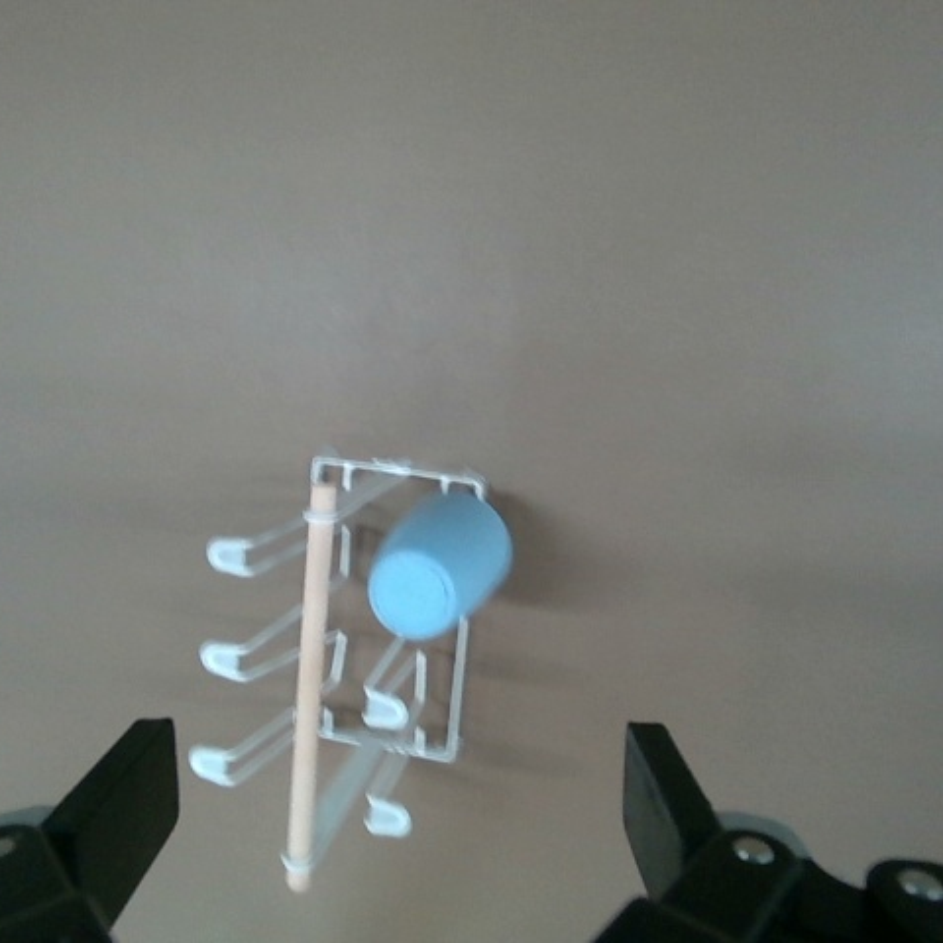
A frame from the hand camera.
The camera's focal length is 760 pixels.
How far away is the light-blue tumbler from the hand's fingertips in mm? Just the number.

267

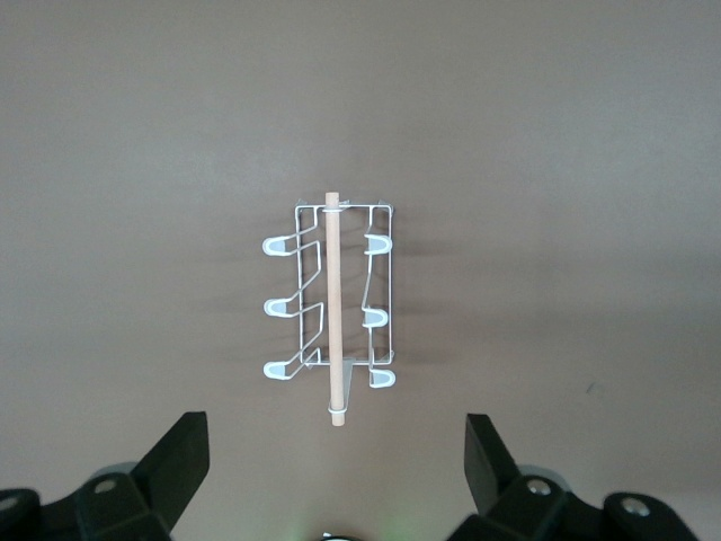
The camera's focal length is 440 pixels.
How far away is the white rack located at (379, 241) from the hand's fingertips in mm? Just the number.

310

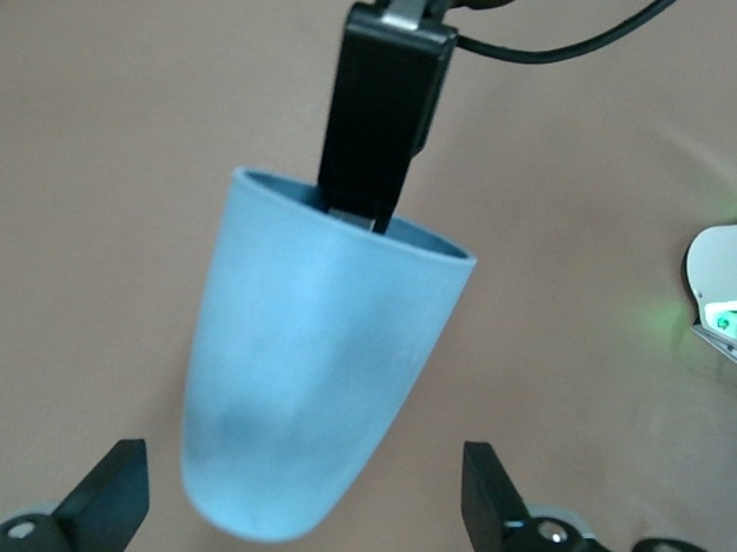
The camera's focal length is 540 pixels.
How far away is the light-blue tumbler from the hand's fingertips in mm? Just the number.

60

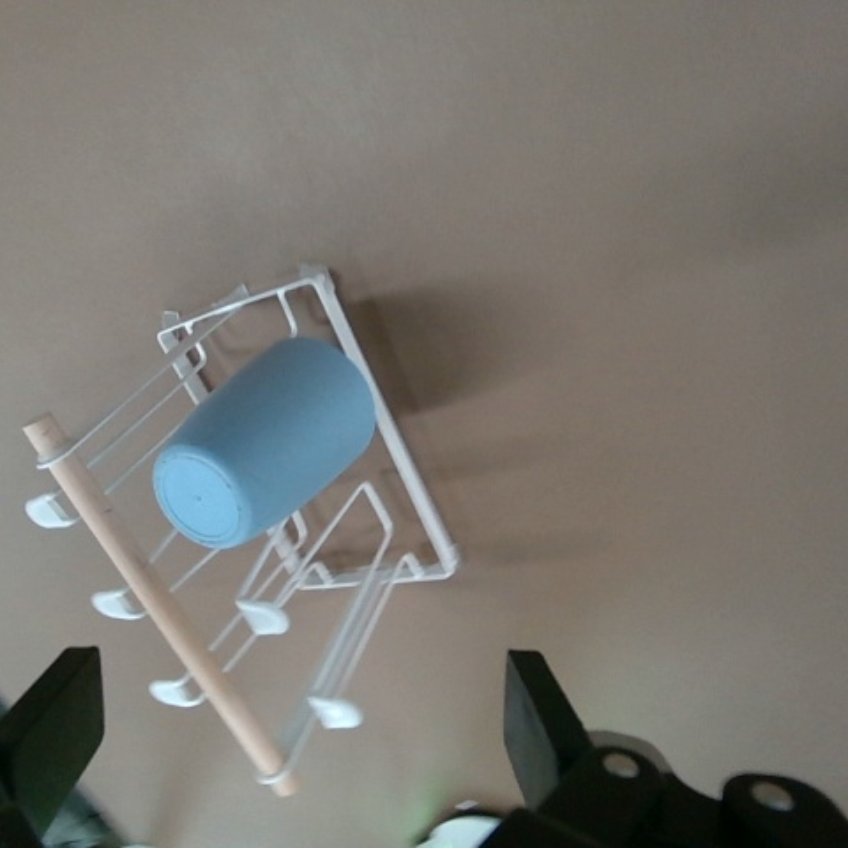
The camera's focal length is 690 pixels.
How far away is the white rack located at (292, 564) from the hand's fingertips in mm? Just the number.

379

